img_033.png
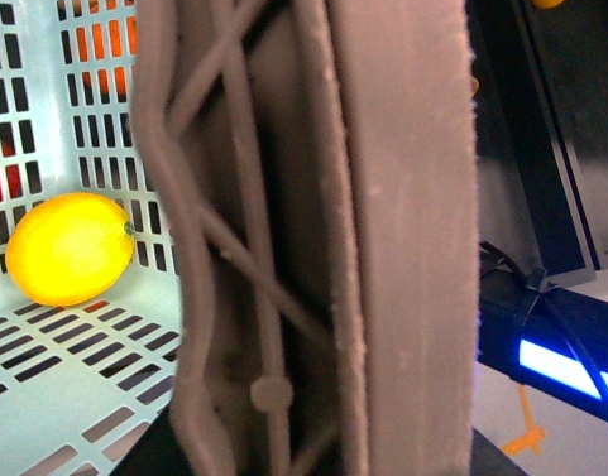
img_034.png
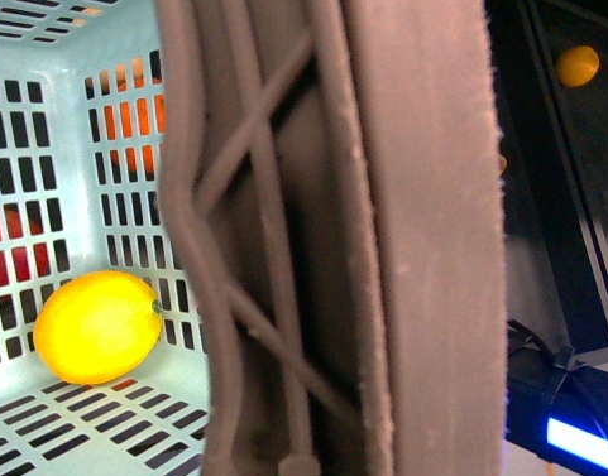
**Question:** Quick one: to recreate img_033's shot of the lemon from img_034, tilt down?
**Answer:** yes

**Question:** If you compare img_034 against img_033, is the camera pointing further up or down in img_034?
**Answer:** up

